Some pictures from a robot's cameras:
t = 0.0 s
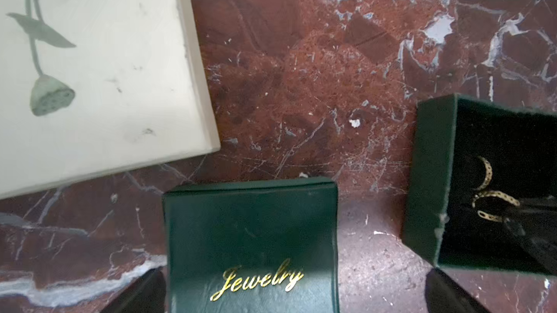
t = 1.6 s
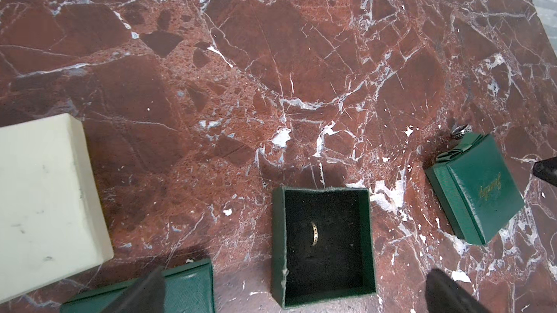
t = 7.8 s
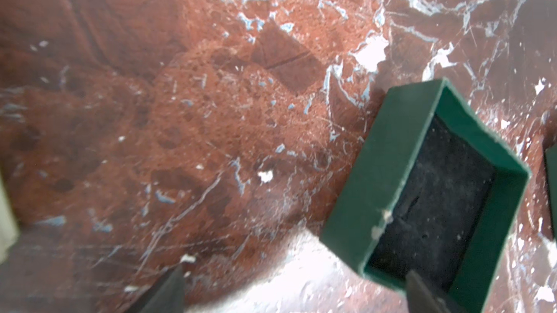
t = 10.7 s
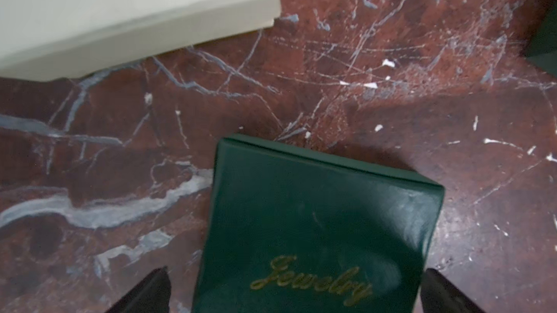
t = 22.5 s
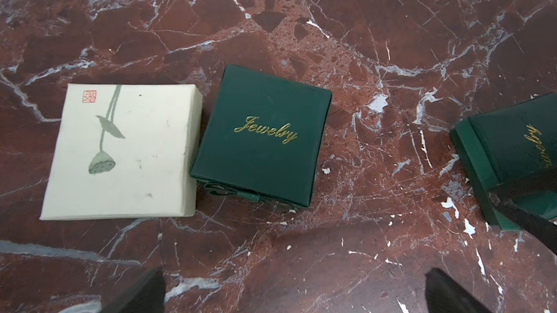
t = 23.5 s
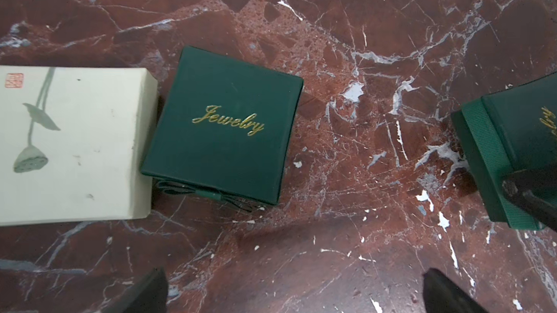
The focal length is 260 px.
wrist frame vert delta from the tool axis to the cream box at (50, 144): up: 1.8 cm
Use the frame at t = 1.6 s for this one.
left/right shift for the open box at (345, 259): right: 4.2 cm
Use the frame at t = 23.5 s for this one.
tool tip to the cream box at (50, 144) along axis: 6.8 cm
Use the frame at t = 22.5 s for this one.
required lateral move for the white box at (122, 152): left
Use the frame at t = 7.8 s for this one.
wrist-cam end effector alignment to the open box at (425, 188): right: 6.2 cm, up: 1.1 cm
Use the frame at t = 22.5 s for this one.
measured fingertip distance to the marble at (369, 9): 25.7 cm
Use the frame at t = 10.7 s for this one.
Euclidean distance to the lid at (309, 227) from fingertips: 2.2 cm
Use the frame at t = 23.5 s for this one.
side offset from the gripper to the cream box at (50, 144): left: 14.2 cm
